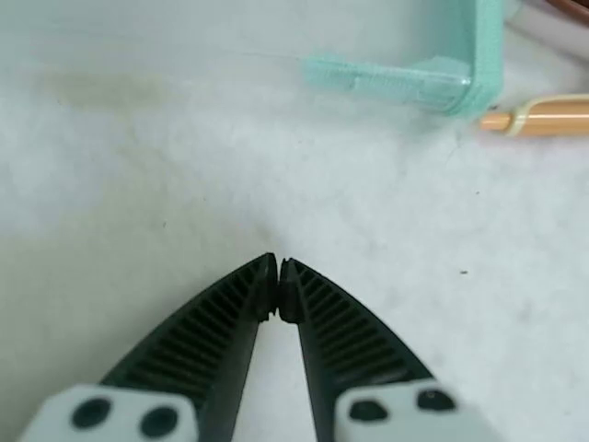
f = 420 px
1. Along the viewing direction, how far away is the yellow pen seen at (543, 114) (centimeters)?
17.6 cm.
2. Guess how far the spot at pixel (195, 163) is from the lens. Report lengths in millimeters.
183 mm.
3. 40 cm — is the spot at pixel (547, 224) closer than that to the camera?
Yes.
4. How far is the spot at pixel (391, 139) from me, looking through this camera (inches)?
7.5 in.
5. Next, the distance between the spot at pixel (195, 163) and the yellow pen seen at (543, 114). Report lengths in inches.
5.9 in.
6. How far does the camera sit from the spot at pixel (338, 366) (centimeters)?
9.0 cm.
